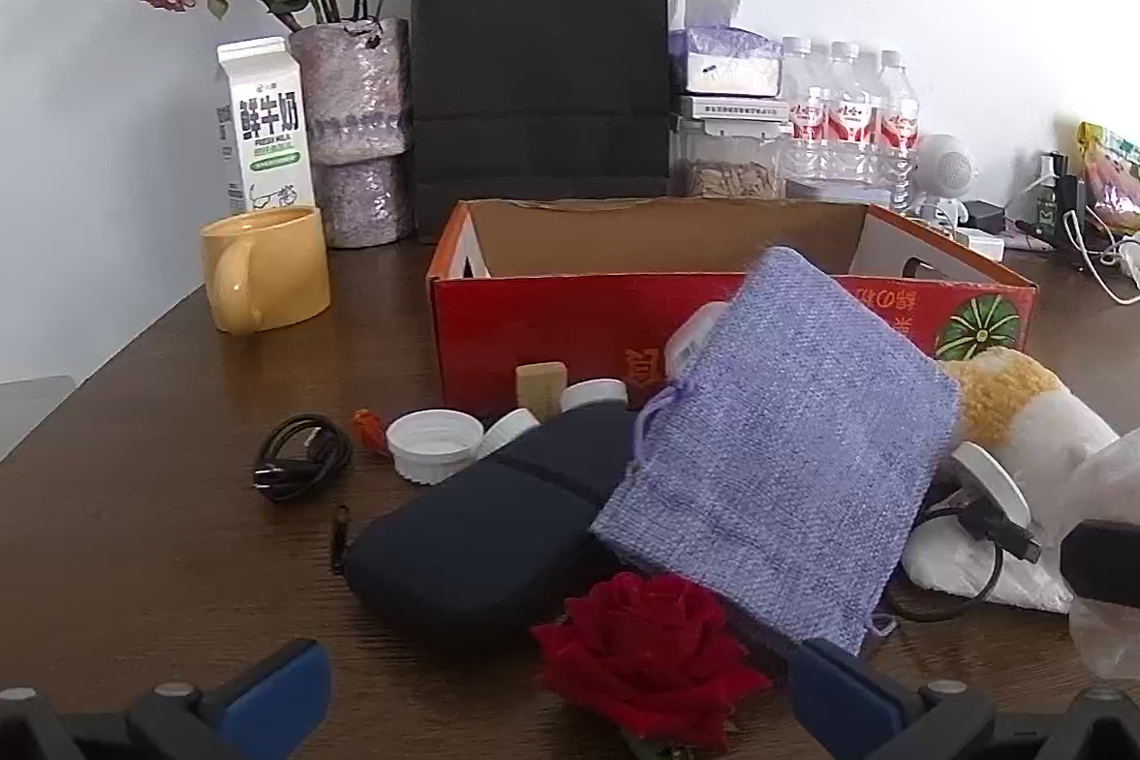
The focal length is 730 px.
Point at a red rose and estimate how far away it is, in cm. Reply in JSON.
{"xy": [649, 659], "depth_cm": 17.4}
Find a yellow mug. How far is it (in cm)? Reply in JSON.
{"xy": [266, 267], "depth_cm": 46.2}
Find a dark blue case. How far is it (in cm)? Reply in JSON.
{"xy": [470, 538], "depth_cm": 22.1}
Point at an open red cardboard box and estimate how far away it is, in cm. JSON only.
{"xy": [567, 316], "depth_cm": 32.5}
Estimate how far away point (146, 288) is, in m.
0.81
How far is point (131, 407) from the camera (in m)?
0.39
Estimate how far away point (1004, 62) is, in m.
0.70
